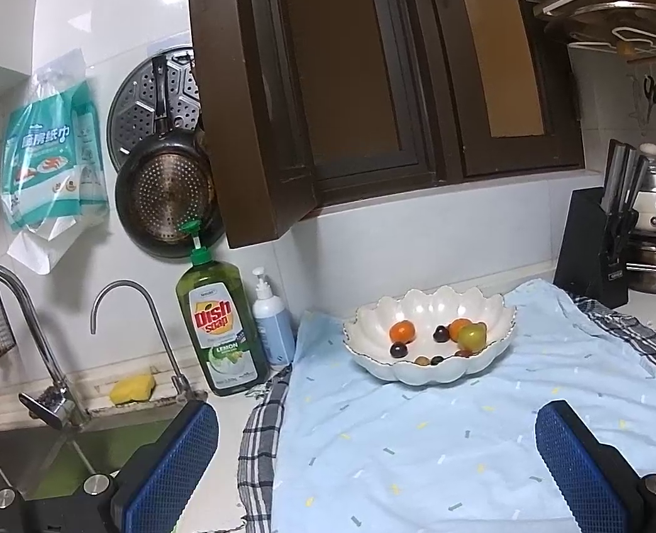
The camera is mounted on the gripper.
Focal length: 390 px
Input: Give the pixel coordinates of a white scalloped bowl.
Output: (486, 318)
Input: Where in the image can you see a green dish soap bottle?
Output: (216, 331)
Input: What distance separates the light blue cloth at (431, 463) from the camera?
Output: 38.1cm
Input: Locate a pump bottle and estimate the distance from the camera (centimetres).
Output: (270, 324), 65.4cm
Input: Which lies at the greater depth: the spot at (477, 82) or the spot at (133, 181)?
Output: the spot at (477, 82)
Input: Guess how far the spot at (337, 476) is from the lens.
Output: 39.2cm
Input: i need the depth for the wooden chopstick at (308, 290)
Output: I don't see a wooden chopstick.
